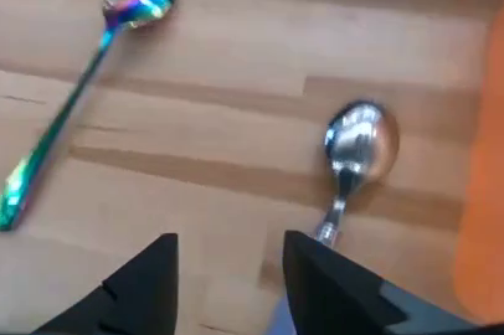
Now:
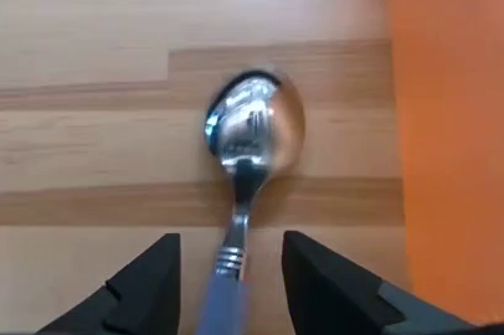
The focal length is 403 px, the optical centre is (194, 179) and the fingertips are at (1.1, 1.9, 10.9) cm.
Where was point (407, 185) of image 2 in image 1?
[467, 204]
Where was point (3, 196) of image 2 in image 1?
[175, 159]
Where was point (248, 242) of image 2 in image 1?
[341, 223]
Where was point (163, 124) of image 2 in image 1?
[293, 129]
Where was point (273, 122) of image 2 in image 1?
[375, 141]
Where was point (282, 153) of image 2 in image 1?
[378, 165]
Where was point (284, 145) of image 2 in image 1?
[380, 159]
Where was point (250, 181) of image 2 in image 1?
[350, 181]
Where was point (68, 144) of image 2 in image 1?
[224, 131]
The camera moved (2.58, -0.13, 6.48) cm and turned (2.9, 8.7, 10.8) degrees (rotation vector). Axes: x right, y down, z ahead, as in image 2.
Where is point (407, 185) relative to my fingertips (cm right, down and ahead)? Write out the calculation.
Match in image 1: (467, 204)
Lens distortion: small, but the parallax is too slight for a reliable depth
Depth by eye ≈ 13.9 cm
Right of the camera = (x - centre x) × depth / focal length = (407 - 194) × 13.9 / 403 = 7.3 cm
Down from the camera = (y - centre y) × depth / focal length = (185 - 179) × 13.9 / 403 = 0.2 cm
Offset = (right, down, depth) - fingertips = (7.3, 0.2, 13.9) - (1.1, 1.9, 10.9) = (6.2, -1.7, 3.0) cm
Between the fingers? no
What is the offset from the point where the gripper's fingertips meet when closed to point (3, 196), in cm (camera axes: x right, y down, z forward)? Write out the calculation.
Match in image 1: (175, 159)
Lens distortion: small
With the camera's turn undone = (175, 159) rotated by (-2.9, -8.7, -10.8) degrees = (112, 189)
Shift in x = 112 - 3 = 109 px
Pixels from centre = 112 - 194 = -82 px
Depth = (focal length × move right - pixels from centre × move ahead) / shift = (403 × 2.58 - (-82) × 6.48) / 109 = (1039.74 - (-531.36)) / 109 = 1571.1 / 109 = 14.4 cm
Right of the camera = (x - centre x) × depth / focal length = (3 - 194) × 14.4 / 403 = -6.8 cm
Down from the camera = (y - centre y) × depth / focal length = (196 - 179) × 14.4 / 403 = 0.6 cm
Offset = (right, down, depth) - fingertips = (-6.8, 0.6, 14.4) - (1.1, 1.9, 10.9) = (-7.9, -1.3, 3.5) cm
Between the fingers? no
